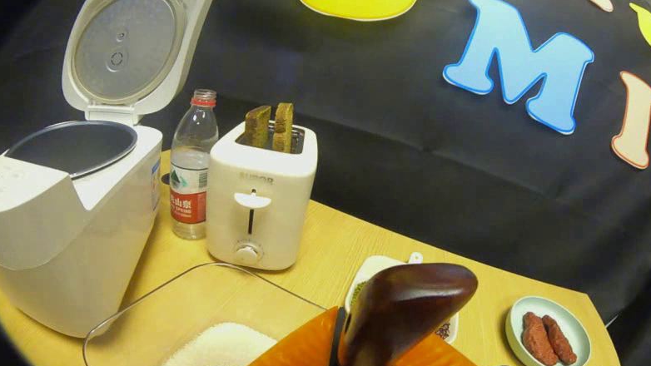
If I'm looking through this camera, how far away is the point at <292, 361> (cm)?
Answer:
Approx. 8.1 centimetres
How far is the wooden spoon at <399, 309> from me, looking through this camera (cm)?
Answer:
Approx. 5.7 centimetres
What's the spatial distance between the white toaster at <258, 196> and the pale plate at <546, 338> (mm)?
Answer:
Approx. 462 millimetres
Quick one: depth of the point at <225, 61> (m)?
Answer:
Approx. 0.554 metres
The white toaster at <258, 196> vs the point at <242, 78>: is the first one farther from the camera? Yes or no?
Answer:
No
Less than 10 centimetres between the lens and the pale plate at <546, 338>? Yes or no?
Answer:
No
